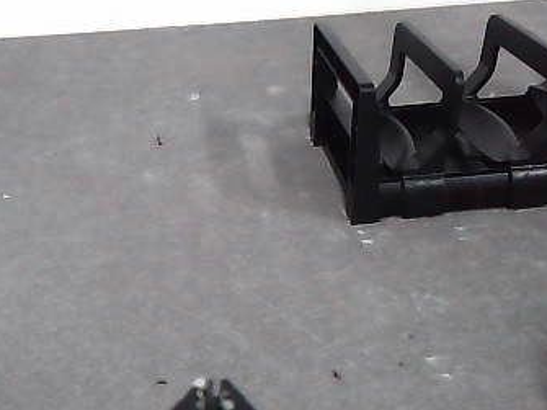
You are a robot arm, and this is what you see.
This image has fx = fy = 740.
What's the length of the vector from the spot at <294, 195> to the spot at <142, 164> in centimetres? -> 10.7cm
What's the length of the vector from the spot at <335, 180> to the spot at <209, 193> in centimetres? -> 7.7cm
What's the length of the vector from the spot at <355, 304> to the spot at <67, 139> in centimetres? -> 26.4cm
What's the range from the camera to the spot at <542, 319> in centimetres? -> 33.9cm
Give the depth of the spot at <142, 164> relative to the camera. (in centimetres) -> 48.0cm
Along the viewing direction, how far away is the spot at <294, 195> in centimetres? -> 44.2cm
